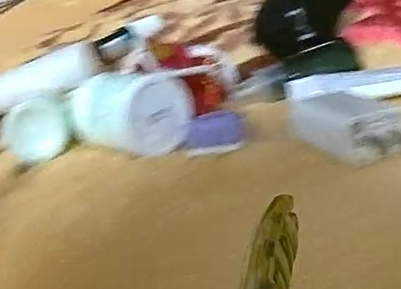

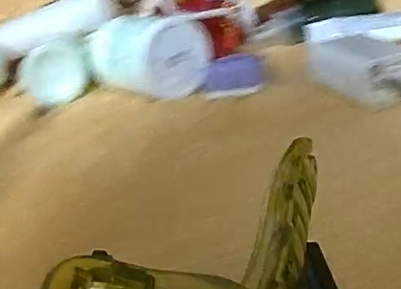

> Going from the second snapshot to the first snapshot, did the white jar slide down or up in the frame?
Down
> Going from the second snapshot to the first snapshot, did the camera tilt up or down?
Up
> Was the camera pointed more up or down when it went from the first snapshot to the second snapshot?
Down
